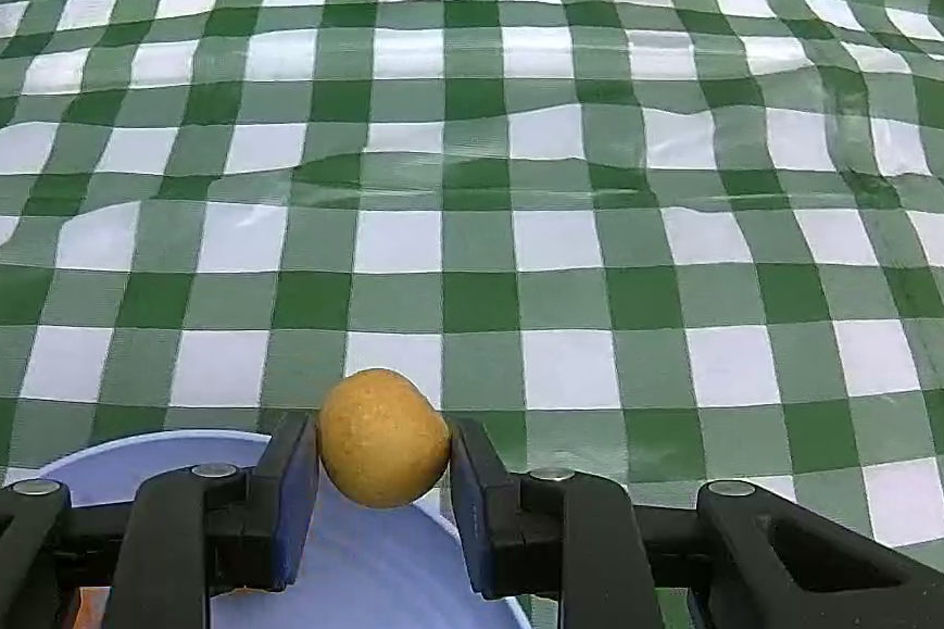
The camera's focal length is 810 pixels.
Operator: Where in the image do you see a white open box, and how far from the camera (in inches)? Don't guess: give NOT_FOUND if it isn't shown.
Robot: NOT_FOUND
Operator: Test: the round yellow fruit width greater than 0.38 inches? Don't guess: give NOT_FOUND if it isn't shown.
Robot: yes
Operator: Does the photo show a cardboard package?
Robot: no
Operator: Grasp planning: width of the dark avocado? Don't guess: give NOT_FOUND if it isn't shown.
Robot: NOT_FOUND
